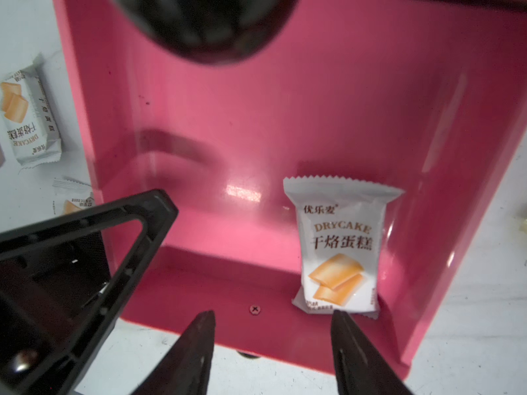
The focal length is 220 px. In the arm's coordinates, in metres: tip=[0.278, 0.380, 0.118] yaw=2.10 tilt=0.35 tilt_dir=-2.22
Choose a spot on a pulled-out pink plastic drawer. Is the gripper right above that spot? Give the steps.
Pulled-out pink plastic drawer: at (394, 92)
Going straight down, the gripper lands at: (291, 249)
Error right in the image: about 0.061 m
Error up in the image: about 0.104 m
Image right, in the arm's axes = (cos(yaw), sin(yaw)) = (cos(2.10), sin(2.10)) = (-0.505, 0.863)
Image up, in the arm's axes = (-sin(yaw), cos(yaw)) = (-0.863, -0.505)
Move = error right * image right + error up * image up = 0.061 * (-0.505, 0.863) + 0.104 * (-0.863, -0.505) = (-0.121, 0.000) m
Goal = tip + move = (0.278, 0.380) + (-0.121, 0.000) = (0.157, 0.380) m
Distance to move = sqrt((-0.121)^2 + 0.000^2) = 0.121 m
Lined up (within 0.02 m)? 0.121 >= 0.02, so no
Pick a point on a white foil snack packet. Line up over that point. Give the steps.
White foil snack packet: at (73, 198)
Going straight down, the gripper lands at: (291, 249)
Error right in the image: about -0.211 m
Error up in the image: about 0.032 m
Image right, in the arm's axes = (cos(yaw), sin(yaw)) = (cos(2.10), sin(2.10)) = (-0.505, 0.863)
Image up, in the arm's axes = (-sin(yaw), cos(yaw)) = (-0.863, -0.505)
Move = error right * image right + error up * image up = -0.211 * (-0.505, 0.863) + 0.032 * (-0.863, -0.505) = (0.079, -0.198) m
Goal = tip + move = (0.278, 0.380) + (0.079, -0.198) = (0.357, 0.182) m
Distance to move = sqrt(0.079^2 + (-0.198)^2) = 0.213 m
Lined up already (within 0.02 m)? 0.213 >= 0.02, so no
